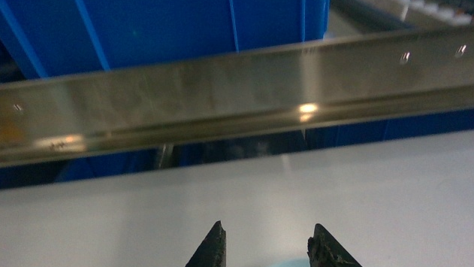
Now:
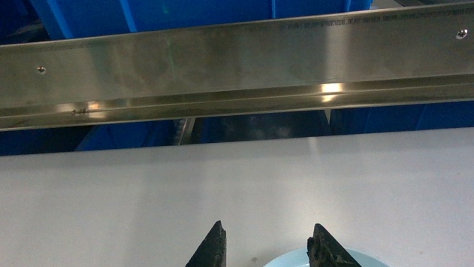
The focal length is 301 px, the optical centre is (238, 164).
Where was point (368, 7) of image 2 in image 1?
[321, 37]
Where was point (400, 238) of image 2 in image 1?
[370, 245]
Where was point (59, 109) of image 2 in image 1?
[37, 145]
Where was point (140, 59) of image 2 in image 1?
[116, 94]
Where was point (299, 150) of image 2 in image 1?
[273, 167]
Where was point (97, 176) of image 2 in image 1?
[78, 206]
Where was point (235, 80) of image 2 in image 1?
[207, 109]
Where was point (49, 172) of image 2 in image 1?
[29, 206]
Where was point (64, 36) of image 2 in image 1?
[38, 75]
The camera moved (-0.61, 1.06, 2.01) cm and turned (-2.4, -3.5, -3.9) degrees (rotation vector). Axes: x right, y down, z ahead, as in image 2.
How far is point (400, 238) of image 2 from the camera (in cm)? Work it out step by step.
Same point in image 1: (370, 245)
Lens distortion: small
With the camera's turn undone = (370, 245) rotated by (2.4, 3.5, 3.9) degrees = (385, 243)
Shift in x = 385 - 400 = -15 px
Pixels from centre = 385 - 238 = 147 px
Depth = (focal length * move right - pixels from centre * move ahead) / shift = (301 * (-0.61) - 147 * 2.01) / (-15) = (-183.61 - 295.47) / (-15) = -479.08 / (-15) = 31.9 cm
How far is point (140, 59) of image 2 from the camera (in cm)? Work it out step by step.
Same point in image 1: (116, 94)
Lens distortion: small
With the camera's turn undone = (116, 94) rotated by (2.4, 3.5, 3.9) degrees = (141, 75)
Shift in y = 75 - 59 = 16 px
Pixels from centre = 75 - 164 = -89 px
Depth = (focal length * move down - pixels from centre * move ahead) / shift = (301 * 1.06 - (-89) * 2.01) / 16 = (319.06 - (-178.89)) / 16 = 497.95 / 16 = 31.1 cm
